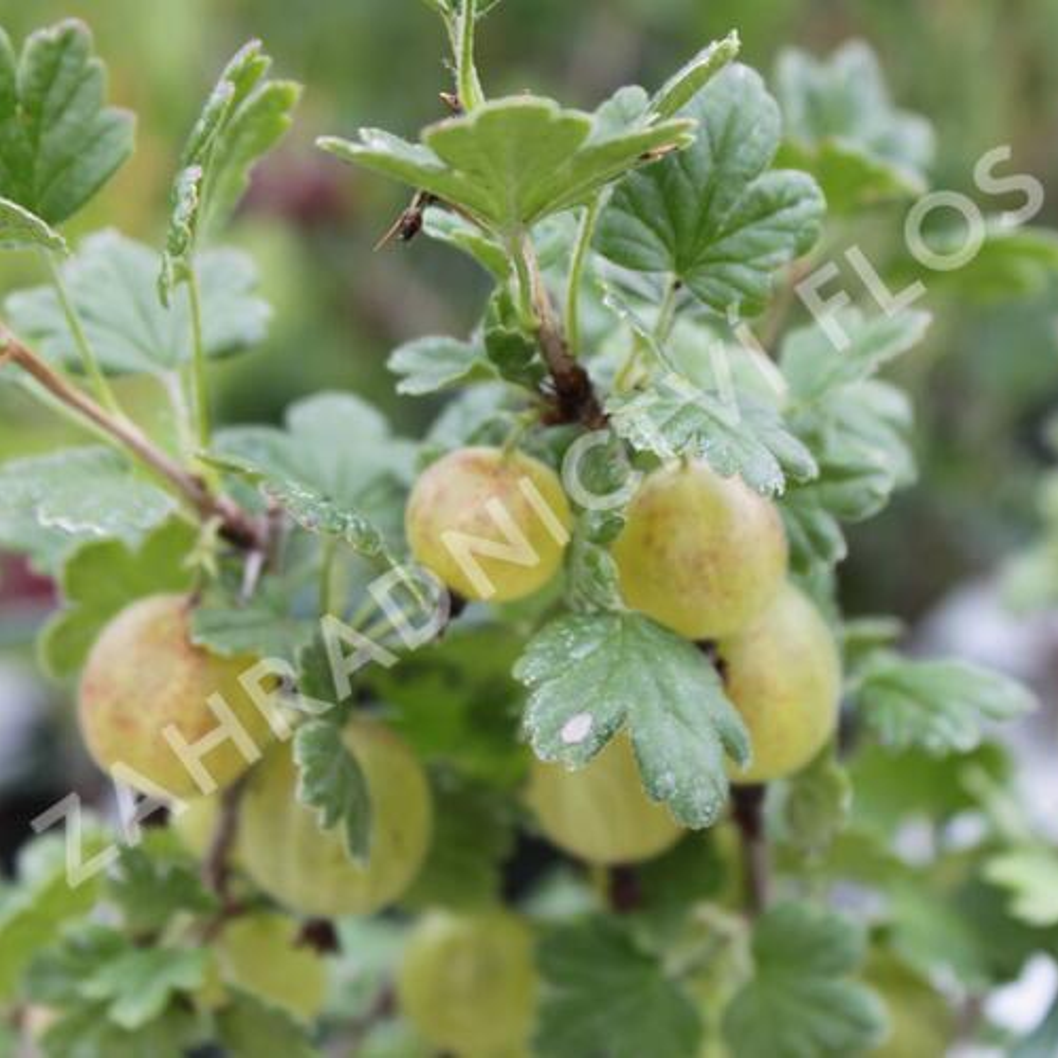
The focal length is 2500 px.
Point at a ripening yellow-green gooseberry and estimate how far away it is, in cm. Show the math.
Pixel: (168, 701)
Opposite edges: (108, 623), (229, 783)
Size in the image = √((229 − 108)² + (783 − 623)²) = 201 px
Physical size ≈ 2.0 cm
Distance = focal length × physical size / size in the image = 2500 × 2.0 / 201 = 24.9 cm
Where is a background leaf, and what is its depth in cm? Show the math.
Pixel: (718, 202)
Opposite edges: (678, 280), (771, 98)
Size in the image = √((771 − 678)² + (280 − 98)²) = 204 px
Physical size ≈ 1.9 cm
Distance = focal length × physical size / size in the image = 2500 × 1.9 / 204 = 23.3 cm
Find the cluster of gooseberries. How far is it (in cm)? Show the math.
Pixel: (665, 580)
Opposite edges: (453, 453), (809, 758)
Size in the image = √((809 − 453)² + (758 − 453)²) = 469 px
Physical size ≈ 4.4 cm
Distance = focal length × physical size / size in the image = 2500 × 4.4 / 469 = 23.5 cm
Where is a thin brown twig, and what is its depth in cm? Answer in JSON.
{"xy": [89, 409], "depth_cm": 24.0}
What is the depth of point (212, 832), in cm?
26.8
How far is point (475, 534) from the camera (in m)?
0.225
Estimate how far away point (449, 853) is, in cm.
27.9
